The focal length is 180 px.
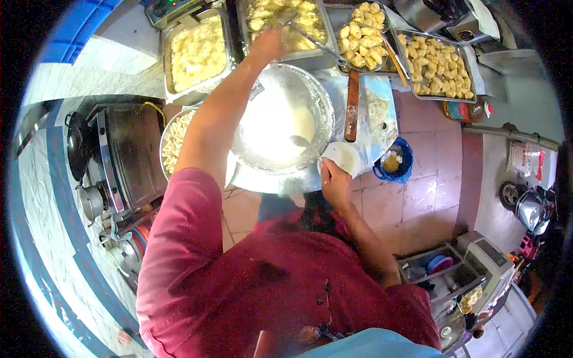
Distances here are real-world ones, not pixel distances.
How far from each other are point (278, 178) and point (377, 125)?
45.6 centimetres

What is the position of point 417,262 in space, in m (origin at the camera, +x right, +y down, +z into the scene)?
(1.169, 0.688, 1.289)

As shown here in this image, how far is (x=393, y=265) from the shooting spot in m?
1.331

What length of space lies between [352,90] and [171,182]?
535 mm

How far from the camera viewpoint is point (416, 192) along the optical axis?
1393 mm

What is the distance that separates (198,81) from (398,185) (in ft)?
5.155

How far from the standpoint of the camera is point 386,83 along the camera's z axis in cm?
58.1

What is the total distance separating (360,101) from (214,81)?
0.531 metres

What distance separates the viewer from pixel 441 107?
1047 mm

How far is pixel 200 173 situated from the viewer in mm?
209

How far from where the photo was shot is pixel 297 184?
738 mm

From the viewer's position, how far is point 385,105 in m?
0.612

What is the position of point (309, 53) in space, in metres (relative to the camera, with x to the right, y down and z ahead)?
(0.056, -0.396, 0.430)

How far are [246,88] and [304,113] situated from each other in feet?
1.196

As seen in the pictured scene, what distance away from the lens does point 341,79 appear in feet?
1.928

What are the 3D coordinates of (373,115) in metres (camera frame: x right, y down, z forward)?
(0.326, -0.289, 0.629)

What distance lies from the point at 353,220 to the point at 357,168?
0.333 metres

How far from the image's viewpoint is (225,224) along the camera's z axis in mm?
1529
